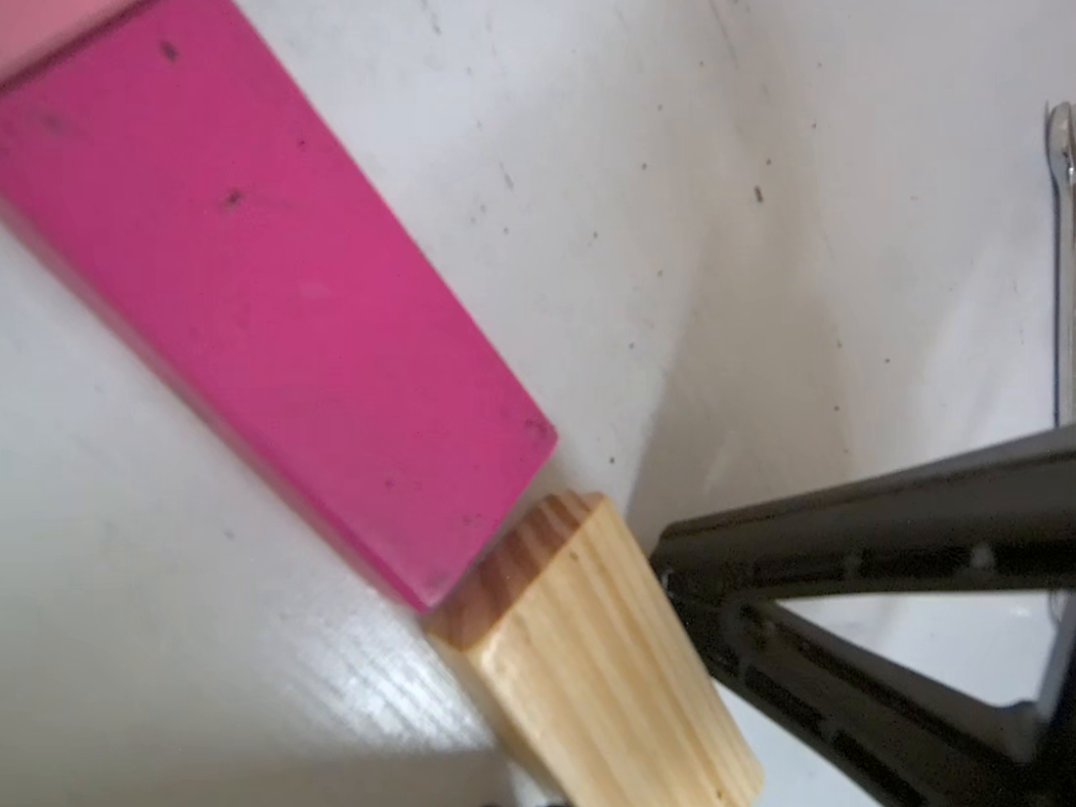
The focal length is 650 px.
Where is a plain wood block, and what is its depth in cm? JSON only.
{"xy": [561, 636], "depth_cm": 8.9}
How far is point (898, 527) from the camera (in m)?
0.088
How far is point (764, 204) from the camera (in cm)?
13.1
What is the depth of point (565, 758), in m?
0.089
